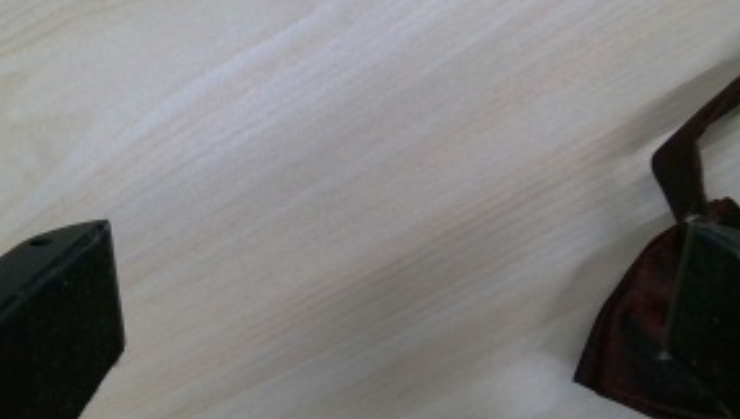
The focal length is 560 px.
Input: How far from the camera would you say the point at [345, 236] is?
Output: 15.1 centimeters.
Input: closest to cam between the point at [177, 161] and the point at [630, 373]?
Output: The point at [630, 373].
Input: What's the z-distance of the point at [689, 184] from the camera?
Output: 14.0 centimeters.
